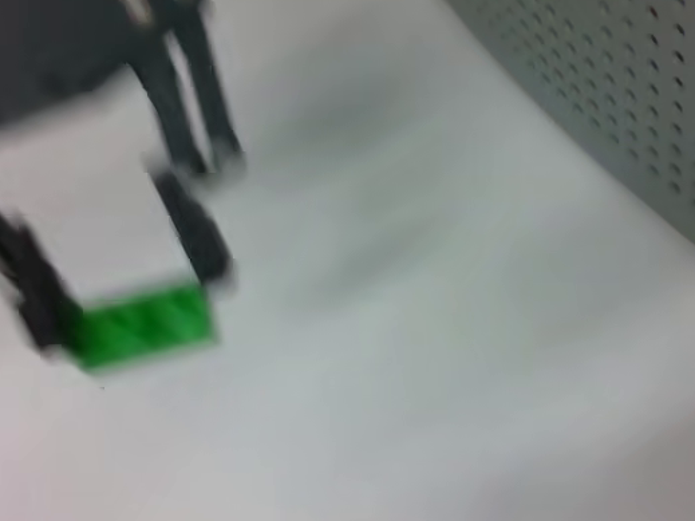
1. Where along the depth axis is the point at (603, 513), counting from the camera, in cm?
26.5
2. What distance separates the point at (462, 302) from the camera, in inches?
12.8
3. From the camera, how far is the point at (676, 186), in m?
0.277
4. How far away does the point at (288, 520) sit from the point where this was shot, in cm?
30.1
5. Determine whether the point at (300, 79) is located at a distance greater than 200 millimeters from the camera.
yes
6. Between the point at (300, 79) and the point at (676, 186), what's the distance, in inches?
8.4
